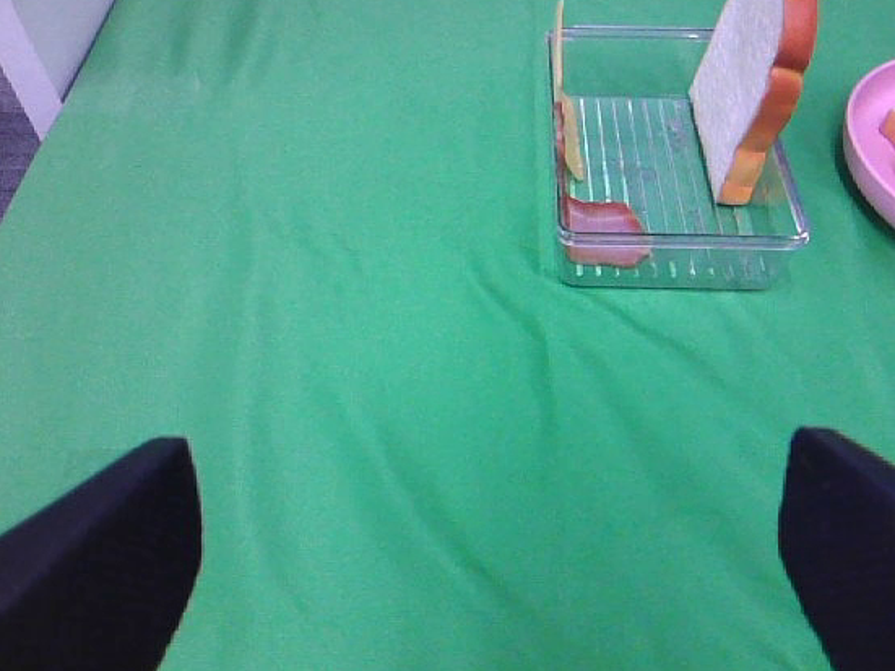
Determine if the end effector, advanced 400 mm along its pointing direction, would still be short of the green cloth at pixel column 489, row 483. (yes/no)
no

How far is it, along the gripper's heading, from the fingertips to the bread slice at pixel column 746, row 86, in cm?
36.8 cm

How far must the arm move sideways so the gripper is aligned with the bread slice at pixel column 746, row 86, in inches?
right: 6.0 in

